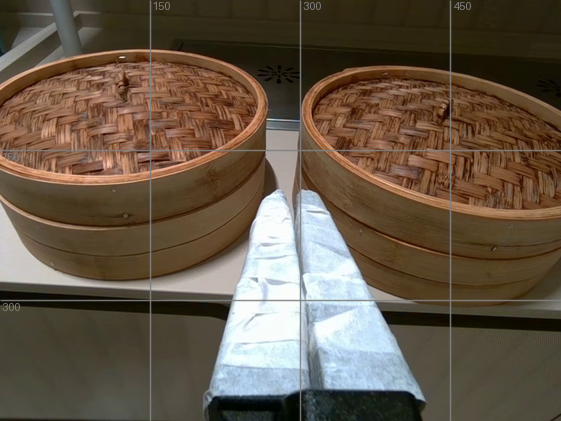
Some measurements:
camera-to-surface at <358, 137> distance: 14.3 inches.
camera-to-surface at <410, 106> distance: 15.8 inches.
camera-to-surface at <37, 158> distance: 11.9 inches.
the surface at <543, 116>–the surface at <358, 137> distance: 7.8 inches.
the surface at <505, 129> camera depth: 15.1 inches.
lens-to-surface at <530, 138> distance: 14.8 inches.
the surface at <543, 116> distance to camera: 15.5 inches.
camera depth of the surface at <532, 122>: 15.4 inches.
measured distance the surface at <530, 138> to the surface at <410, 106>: 4.6 inches.
